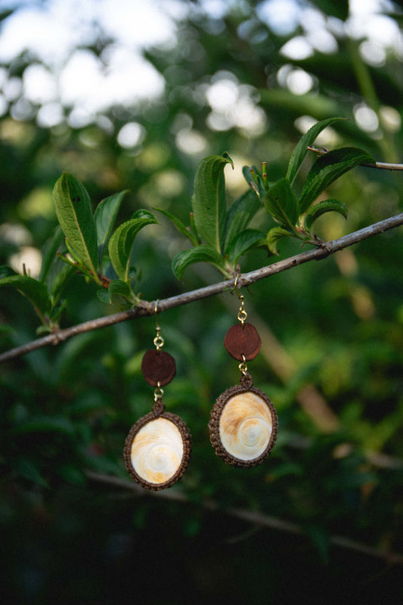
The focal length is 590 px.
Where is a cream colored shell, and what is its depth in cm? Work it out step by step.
Location: (246, 426)
Endpoints: (244, 460), (246, 392)
Size in pixels = √((246 - 244)² + (460 - 392)²) = 68 px
True size ≈ 2.5 cm
Depth = focal length × true size / size in pixels = 590 × 2.5 / 68 = 21.7 cm
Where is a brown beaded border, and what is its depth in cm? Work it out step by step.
Location: (216, 423)
Endpoints: (237, 466), (243, 375)
Size in pixels = √((243 - 237)² + (466 - 375)²) = 91 px
True size ≈ 3.3 cm
Depth = focal length × true size / size in pixels = 590 × 3.3 / 91 = 21.4 cm
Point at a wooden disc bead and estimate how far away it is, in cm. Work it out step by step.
Location: (243, 342)
Endpoints: (235, 324), (250, 359)
Size in pixels = √((250 - 235)² + (359 - 324)²) = 38 px
True size ≈ 1.4 cm
Depth = focal length × true size / size in pixels = 590 × 1.4 / 38 = 21.7 cm
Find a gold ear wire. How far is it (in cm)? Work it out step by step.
Location: (242, 307)
Endpoints: (237, 273), (243, 326)
Size in pixels = √((243 - 237)² + (326 - 273)²) = 53 px
True size ≈ 2.1 cm
Depth = focal length × true size / size in pixels = 590 × 2.1 / 53 = 23.4 cm
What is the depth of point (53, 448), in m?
0.28
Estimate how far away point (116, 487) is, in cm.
30.8
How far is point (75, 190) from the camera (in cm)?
20.3
